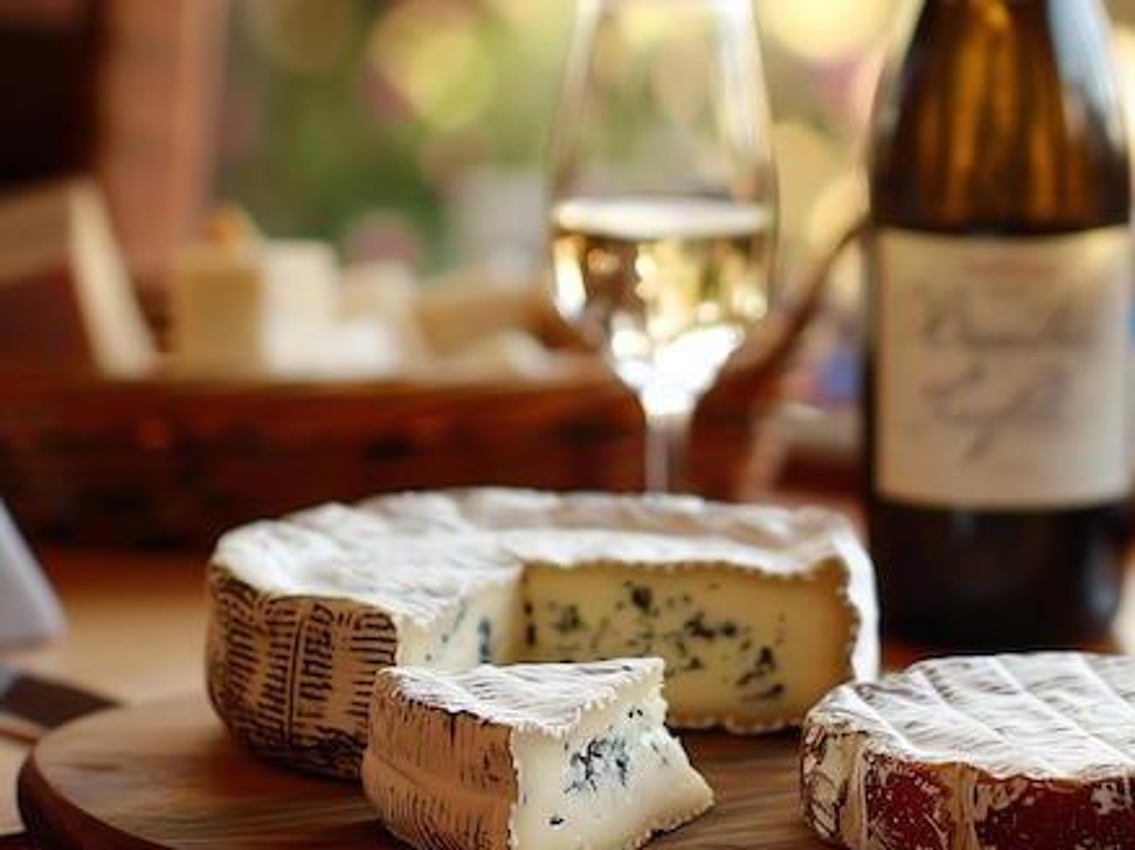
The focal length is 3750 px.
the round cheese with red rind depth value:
83 cm
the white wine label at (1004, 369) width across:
8 cm
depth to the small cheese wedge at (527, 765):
84 cm
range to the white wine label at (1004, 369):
106 cm
